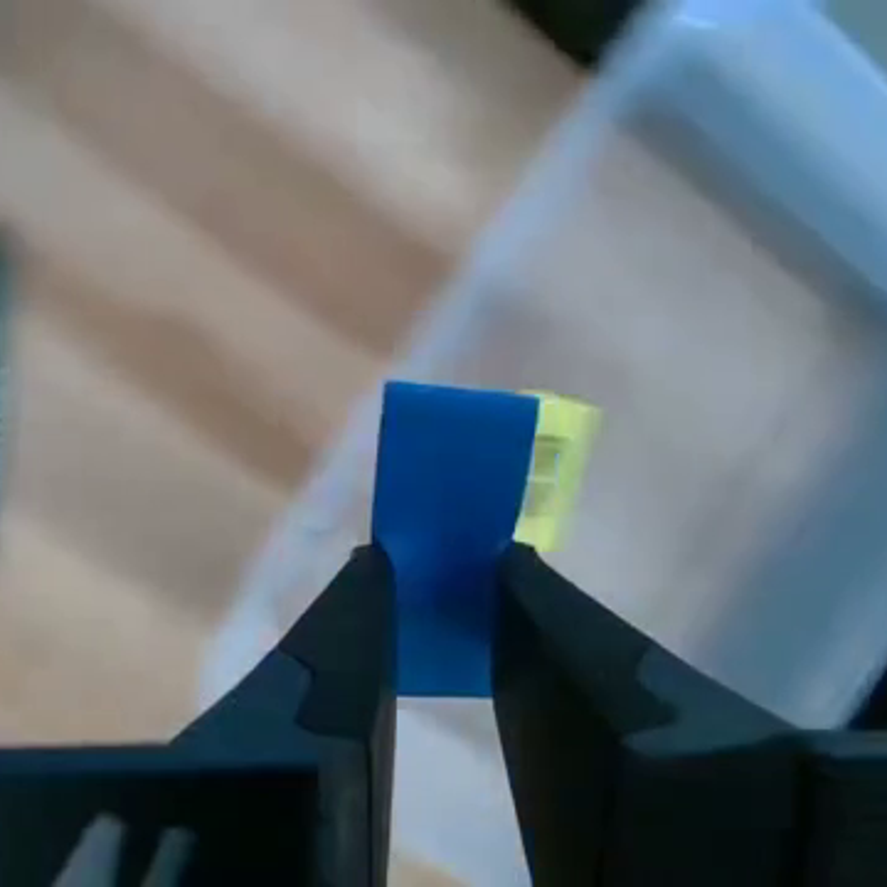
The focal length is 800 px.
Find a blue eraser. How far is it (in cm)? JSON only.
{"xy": [452, 429], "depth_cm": 9.8}
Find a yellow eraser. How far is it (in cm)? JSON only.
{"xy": [567, 417], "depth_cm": 22.1}
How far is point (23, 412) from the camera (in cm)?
20.1
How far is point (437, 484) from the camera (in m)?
0.100
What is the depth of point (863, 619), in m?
0.229
